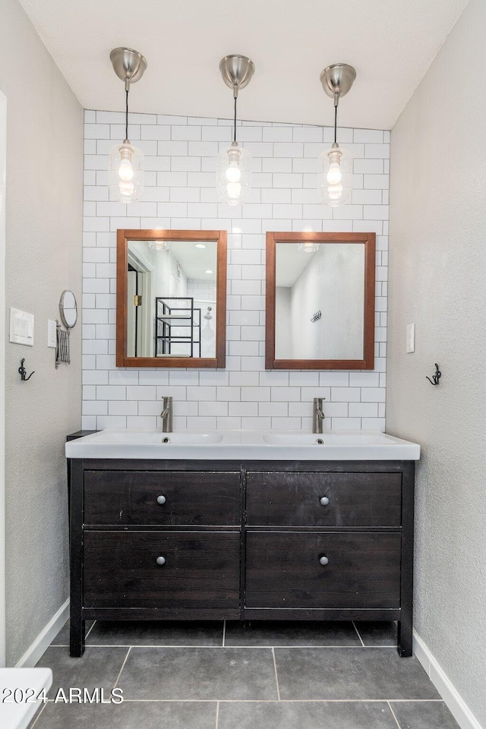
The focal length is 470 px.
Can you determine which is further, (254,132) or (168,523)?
(254,132)

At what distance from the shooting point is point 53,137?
2074 mm

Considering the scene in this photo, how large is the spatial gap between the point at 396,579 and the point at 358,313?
1.27 meters

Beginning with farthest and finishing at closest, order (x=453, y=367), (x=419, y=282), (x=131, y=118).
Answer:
1. (x=131, y=118)
2. (x=419, y=282)
3. (x=453, y=367)

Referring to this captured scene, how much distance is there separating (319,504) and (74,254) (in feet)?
5.45

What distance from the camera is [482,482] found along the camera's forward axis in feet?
5.01

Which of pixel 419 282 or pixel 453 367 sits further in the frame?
pixel 419 282

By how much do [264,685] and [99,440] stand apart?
1.18m

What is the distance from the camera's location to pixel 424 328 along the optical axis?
2004 millimetres

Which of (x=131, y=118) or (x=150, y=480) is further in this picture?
(x=131, y=118)

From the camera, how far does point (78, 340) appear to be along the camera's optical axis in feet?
7.96

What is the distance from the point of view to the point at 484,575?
1.50 m

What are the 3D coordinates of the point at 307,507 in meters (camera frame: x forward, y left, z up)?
(1.95, -0.27, -0.59)

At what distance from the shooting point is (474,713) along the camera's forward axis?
4.97 ft

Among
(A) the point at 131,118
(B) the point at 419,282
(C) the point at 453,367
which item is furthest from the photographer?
(A) the point at 131,118

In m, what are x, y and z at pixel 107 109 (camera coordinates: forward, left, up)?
(2.45, 0.70, 1.32)

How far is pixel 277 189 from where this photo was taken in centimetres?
249

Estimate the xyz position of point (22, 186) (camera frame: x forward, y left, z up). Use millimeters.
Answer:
(1779, 832, 672)

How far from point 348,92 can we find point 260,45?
484 mm

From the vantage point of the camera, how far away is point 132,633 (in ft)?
6.81

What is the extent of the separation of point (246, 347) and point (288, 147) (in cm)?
108

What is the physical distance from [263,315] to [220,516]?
106 cm

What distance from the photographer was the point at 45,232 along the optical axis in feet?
6.57
